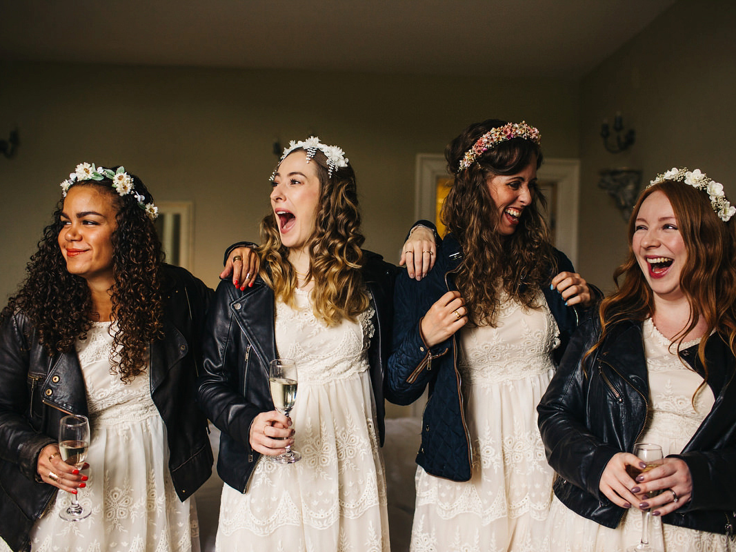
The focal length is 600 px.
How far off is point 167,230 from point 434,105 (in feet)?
8.57

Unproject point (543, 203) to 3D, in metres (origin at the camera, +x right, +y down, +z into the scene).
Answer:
(0.63, -0.26, 2.16)

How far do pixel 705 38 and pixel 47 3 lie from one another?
428 cm

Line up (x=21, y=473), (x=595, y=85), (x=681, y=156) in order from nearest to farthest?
(x=21, y=473)
(x=681, y=156)
(x=595, y=85)

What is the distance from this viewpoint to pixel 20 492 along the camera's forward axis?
5.69 ft

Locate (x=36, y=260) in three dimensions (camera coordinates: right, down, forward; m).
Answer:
(-1.06, -0.05, 1.95)

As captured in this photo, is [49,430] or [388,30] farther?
[388,30]

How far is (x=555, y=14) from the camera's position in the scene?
13.3 feet

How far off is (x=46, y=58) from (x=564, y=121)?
15.0 ft

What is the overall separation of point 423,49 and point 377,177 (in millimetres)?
1160

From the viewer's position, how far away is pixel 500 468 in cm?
185

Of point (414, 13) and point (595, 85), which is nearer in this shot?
point (414, 13)

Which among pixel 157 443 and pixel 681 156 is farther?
pixel 681 156

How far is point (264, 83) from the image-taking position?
17.5ft

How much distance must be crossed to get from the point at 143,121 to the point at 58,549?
434 cm

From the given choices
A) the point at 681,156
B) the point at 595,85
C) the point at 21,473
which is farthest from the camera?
the point at 595,85

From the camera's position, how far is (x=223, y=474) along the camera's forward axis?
1819 millimetres

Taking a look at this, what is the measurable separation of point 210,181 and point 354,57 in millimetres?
1644

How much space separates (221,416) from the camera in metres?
1.75

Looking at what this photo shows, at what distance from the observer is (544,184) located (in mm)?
5625

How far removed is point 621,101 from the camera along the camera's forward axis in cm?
462

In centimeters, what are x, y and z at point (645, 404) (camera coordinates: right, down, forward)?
(73, 34, 157)

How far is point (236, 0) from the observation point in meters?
3.99
